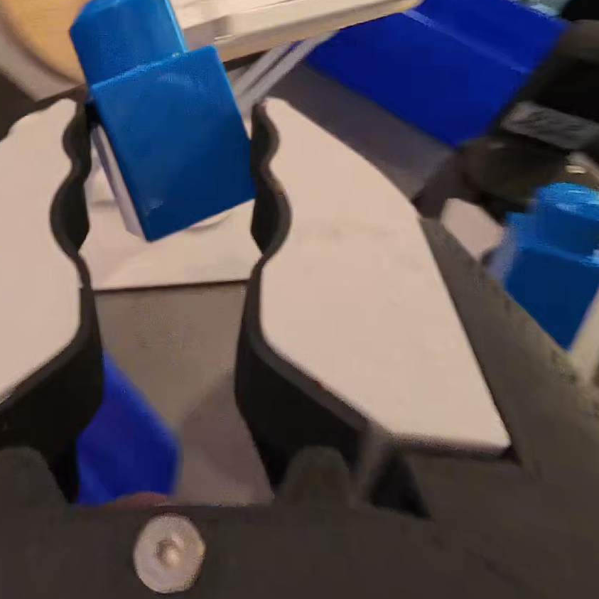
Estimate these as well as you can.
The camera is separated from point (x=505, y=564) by 64 mm.
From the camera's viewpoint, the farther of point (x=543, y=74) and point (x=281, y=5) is point (x=543, y=74).
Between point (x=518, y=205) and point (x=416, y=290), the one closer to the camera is point (x=416, y=290).
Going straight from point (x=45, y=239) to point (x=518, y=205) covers 290 mm.
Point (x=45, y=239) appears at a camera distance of 81 mm.
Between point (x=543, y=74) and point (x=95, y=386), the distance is 294 mm.
